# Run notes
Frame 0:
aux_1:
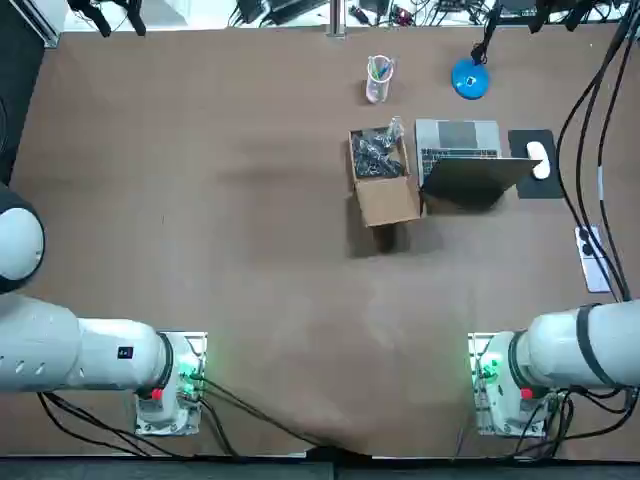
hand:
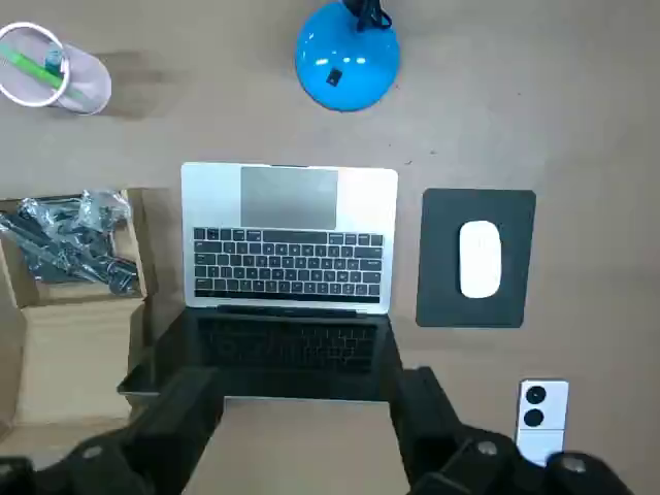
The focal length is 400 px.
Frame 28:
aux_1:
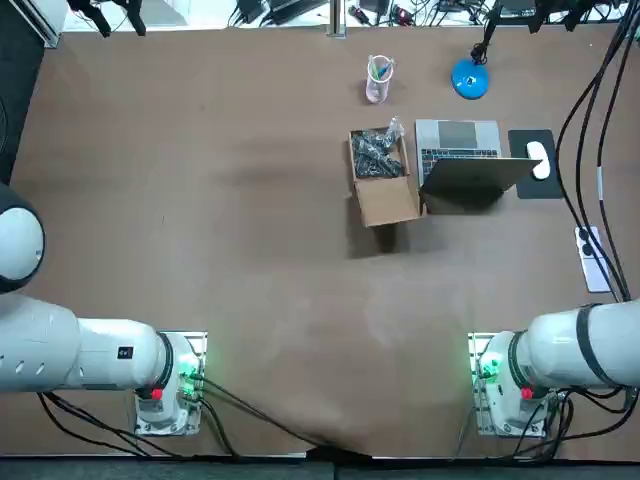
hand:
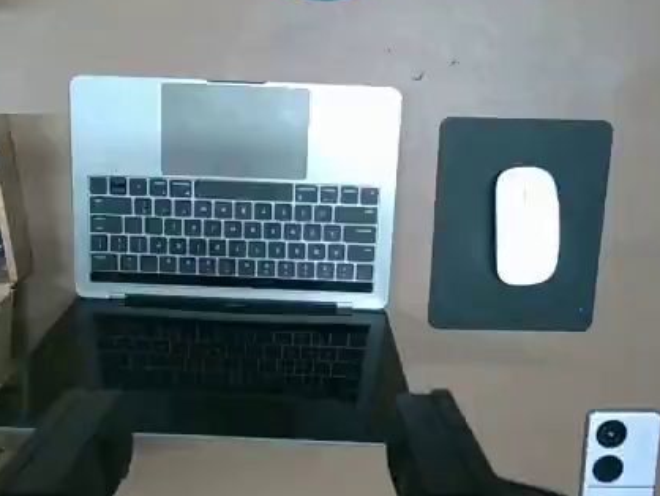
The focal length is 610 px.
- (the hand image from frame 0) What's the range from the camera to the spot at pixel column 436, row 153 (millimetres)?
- The spot at pixel column 436, row 153 lies at roughly 559 millimeters from the camera.
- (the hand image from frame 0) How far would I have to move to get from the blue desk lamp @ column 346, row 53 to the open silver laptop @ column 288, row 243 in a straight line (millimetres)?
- The 3D distance between the blue desk lamp @ column 346, row 53 and the open silver laptop @ column 288, row 243 comes to 270 millimeters.
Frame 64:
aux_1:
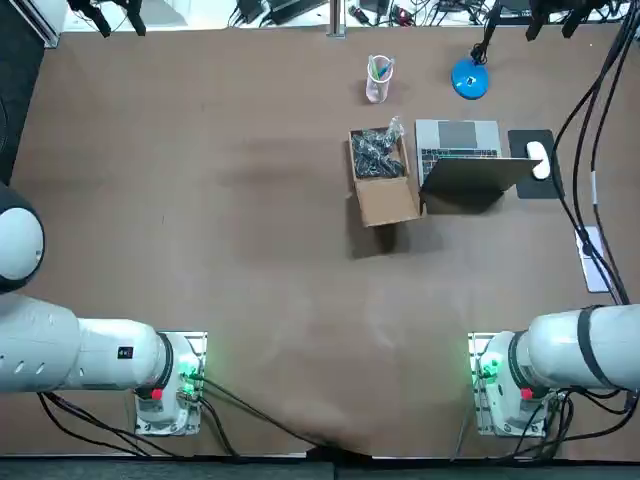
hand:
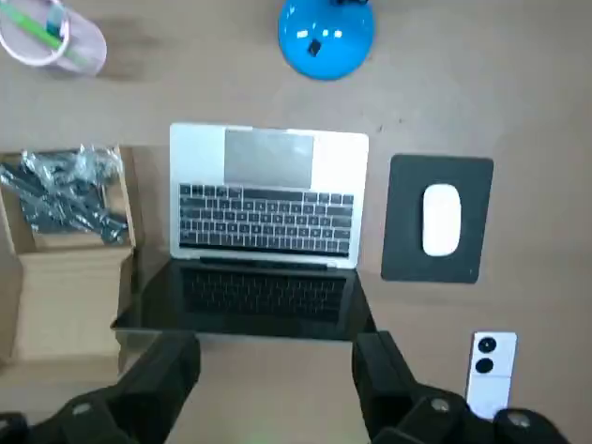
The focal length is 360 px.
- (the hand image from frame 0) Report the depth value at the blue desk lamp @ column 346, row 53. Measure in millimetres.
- In camera coordinates, the blue desk lamp @ column 346, row 53 has a depth of 529 millimeters.
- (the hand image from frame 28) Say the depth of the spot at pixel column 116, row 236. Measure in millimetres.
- The camera is separated from the spot at pixel column 116, row 236 by 576 millimeters.
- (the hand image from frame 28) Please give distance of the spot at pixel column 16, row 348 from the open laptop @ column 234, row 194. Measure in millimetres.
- The direct distance between the spot at pixel column 16, row 348 and the open laptop @ column 234, row 194 works out to 272 millimeters.
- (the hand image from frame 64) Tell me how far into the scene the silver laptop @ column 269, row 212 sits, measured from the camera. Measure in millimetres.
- The z-distance from the camera to the silver laptop @ column 269, row 212 is 577 millimeters.
